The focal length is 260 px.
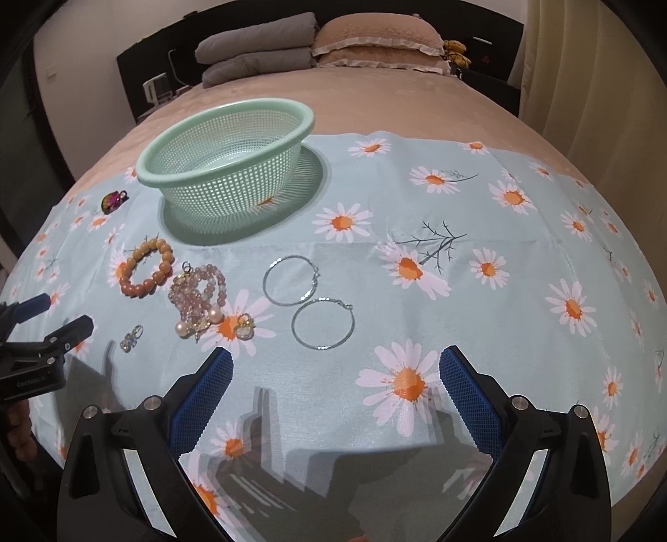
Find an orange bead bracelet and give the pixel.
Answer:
(146, 267)

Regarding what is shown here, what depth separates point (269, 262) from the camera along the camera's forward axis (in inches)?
8.34

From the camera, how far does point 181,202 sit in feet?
0.698

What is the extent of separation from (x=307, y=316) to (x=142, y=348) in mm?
142

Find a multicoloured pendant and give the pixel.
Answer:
(112,200)

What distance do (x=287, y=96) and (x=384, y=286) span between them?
610 millimetres

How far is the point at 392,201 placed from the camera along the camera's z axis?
24.6 centimetres

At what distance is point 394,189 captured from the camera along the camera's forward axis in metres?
0.256

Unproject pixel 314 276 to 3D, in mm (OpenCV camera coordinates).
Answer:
(-13, -1, 201)

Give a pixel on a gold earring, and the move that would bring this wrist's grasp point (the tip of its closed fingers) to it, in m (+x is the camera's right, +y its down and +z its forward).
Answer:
[244,327], offset (-0.065, 0.000, 0.049)

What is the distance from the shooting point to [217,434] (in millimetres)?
127

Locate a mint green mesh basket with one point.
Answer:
(225, 167)

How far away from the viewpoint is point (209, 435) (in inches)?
4.96

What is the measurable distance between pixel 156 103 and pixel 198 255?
177.3 centimetres

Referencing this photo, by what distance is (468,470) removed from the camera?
0.346ft

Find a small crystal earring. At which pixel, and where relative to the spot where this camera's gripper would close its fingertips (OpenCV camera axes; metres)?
(131,337), offset (-0.174, 0.016, 0.038)

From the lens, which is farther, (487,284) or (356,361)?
(487,284)

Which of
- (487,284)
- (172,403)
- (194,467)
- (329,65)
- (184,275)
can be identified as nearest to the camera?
(172,403)

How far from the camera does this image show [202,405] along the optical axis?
0.078 m

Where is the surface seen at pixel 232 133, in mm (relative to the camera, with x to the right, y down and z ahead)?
(-146, -211, 312)

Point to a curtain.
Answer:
[591,83]

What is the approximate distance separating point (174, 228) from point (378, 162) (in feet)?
0.823

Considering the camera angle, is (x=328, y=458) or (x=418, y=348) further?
(x=418, y=348)
